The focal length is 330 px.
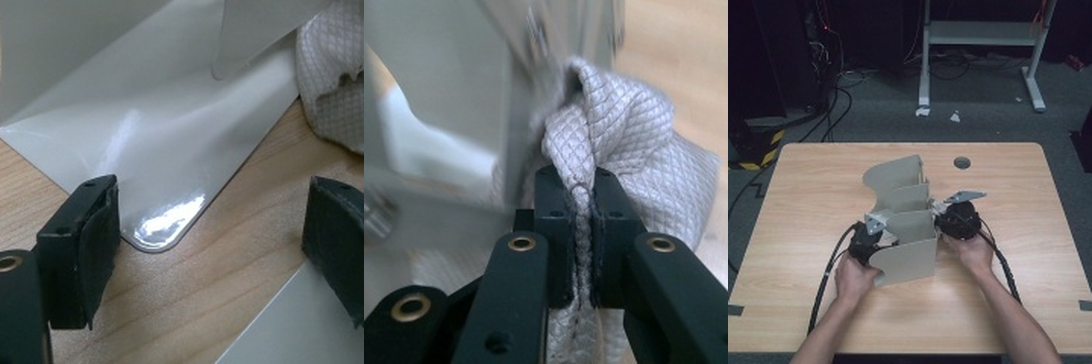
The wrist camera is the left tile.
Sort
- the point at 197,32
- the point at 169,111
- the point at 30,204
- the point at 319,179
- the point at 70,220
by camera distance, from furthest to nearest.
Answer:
the point at 197,32
the point at 169,111
the point at 30,204
the point at 319,179
the point at 70,220

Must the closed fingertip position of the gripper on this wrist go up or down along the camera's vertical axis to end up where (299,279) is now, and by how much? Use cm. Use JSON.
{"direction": "down", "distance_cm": 2.3}

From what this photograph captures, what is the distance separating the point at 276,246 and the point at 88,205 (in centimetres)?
6.2

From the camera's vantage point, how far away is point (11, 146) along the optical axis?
0.124 m

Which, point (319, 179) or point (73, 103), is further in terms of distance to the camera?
point (73, 103)

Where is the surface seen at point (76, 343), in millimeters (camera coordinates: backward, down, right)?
(-91, 45, -29)

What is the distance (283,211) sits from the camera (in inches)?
4.39

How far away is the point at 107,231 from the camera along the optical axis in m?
0.081

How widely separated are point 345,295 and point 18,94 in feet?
0.430

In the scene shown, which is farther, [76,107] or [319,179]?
[76,107]

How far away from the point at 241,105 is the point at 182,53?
0.127ft

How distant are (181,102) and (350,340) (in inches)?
3.97

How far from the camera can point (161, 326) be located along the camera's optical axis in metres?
0.093

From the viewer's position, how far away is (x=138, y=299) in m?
0.097

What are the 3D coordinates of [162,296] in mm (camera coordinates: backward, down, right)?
(-97, 34, -6)

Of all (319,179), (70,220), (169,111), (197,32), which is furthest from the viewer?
(197,32)

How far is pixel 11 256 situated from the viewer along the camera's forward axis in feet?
0.205

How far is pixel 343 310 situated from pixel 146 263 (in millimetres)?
60

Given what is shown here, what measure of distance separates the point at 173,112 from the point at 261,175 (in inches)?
1.71

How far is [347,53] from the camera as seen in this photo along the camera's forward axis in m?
0.121

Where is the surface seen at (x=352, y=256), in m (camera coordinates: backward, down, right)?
(-0.072, 0.017, 0.037)

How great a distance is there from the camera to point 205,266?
10.2 centimetres

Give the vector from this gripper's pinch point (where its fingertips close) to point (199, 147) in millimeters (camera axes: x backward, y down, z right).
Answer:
(-12, -19, -3)

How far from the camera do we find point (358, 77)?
0.133 m

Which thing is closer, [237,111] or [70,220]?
[70,220]

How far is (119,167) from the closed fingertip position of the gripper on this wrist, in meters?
0.036

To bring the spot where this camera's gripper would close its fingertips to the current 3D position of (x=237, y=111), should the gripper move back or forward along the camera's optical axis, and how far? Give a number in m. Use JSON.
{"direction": "forward", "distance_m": 0.021}
